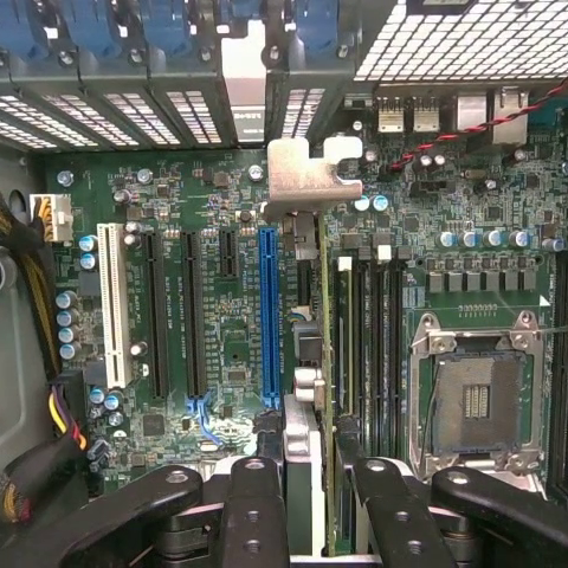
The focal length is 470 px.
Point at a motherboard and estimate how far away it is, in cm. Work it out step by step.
Position in the image: (191, 320)
Endpoints: (60, 310), (556, 299)
Size in the image = sqrt((556 - 60)^2 + (310 - 299)^2) = 496 px
Real size: about 27.2 cm
Distance = focal length * real size / size in the image = 470 * 27.2 / 496 = 25.8 cm
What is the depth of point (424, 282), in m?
0.255
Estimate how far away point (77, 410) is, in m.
0.241
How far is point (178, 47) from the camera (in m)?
0.130
